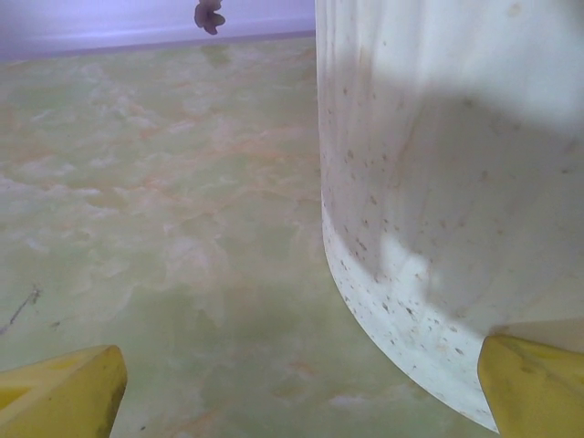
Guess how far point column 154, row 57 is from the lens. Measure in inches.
14.3
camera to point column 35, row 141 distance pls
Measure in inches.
10.6
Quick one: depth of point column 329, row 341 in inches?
6.4
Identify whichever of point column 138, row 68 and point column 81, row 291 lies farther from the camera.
point column 138, row 68
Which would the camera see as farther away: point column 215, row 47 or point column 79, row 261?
point column 215, row 47
